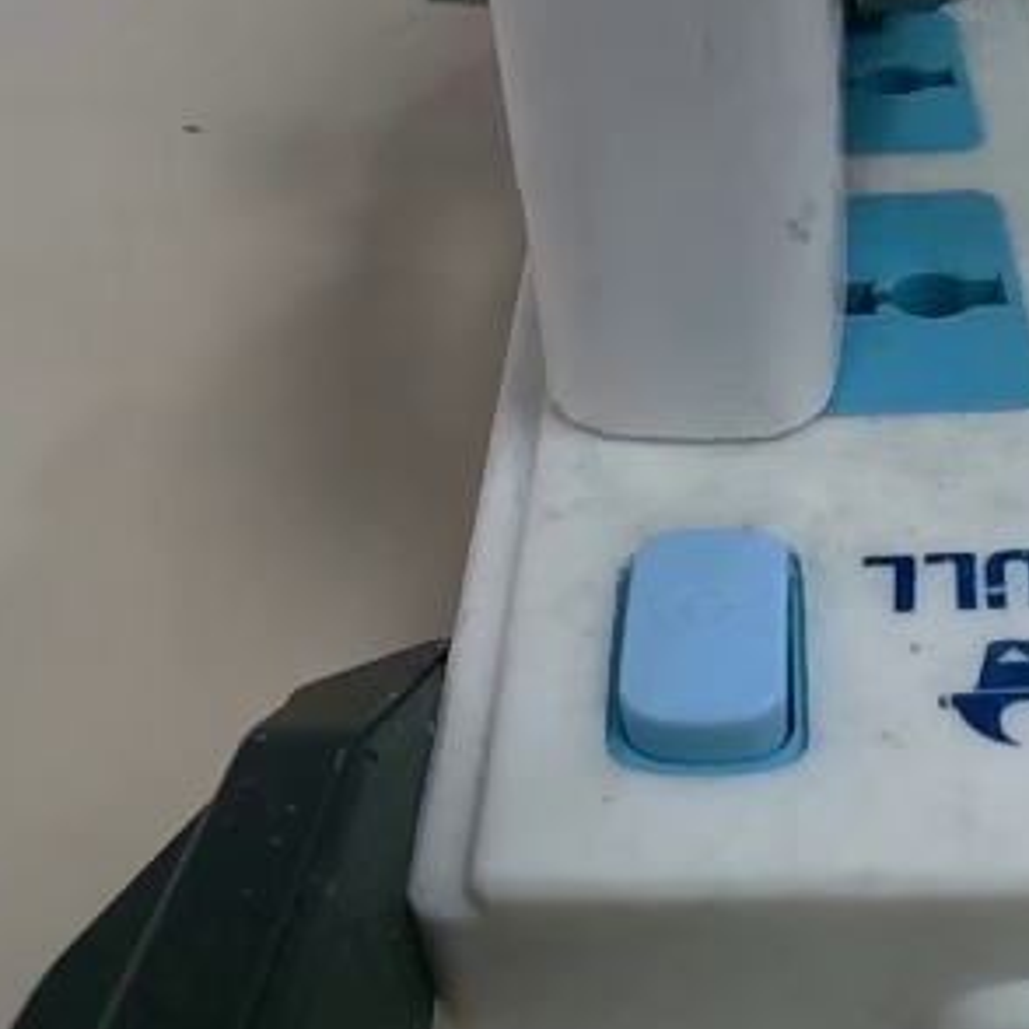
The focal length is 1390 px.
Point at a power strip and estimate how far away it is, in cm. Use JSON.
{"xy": [873, 687], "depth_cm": 9.1}
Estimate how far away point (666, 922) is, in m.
0.082
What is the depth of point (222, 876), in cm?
7.0
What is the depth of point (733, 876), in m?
0.081
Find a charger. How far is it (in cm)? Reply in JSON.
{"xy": [656, 71], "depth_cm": 8.4}
